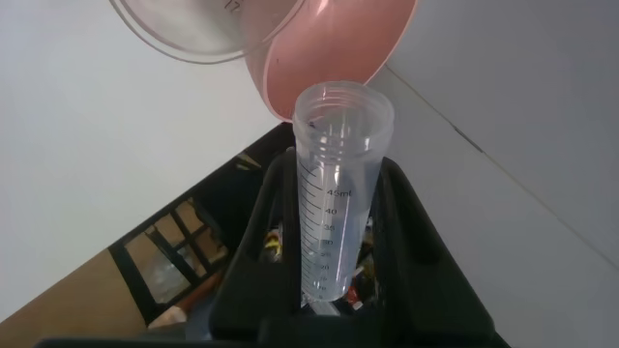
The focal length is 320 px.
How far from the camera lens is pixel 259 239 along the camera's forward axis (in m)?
0.089

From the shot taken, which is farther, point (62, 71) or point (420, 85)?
point (420, 85)

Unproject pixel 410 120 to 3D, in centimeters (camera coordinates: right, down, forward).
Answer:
(15.1, -8.4, 45.8)

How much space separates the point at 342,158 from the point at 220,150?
28.4cm

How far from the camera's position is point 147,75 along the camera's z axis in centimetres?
22.9

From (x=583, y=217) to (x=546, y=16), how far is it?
0.206 metres

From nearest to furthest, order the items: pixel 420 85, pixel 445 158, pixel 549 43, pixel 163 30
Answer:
1. pixel 163 30
2. pixel 549 43
3. pixel 420 85
4. pixel 445 158

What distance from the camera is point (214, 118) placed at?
1.034 ft

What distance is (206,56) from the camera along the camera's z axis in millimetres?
250

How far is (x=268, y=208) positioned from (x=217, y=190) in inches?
33.25

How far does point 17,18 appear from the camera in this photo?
6.21 inches

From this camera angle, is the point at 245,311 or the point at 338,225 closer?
the point at 245,311

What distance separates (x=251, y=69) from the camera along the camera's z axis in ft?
0.722

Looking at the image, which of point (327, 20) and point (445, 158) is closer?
point (327, 20)

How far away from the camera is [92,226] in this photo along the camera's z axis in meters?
0.317

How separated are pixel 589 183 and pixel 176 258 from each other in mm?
932

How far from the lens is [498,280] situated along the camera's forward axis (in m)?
0.466

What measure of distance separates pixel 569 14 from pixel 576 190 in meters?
0.170

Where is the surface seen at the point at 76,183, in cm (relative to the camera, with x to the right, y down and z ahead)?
(-19.4, 0.5, 26.1)

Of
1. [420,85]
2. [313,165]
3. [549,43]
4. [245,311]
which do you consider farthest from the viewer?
[420,85]

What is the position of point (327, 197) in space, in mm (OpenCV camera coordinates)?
(7, 7, 115)

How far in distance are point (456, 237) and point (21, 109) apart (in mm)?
525

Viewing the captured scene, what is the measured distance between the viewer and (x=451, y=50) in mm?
329
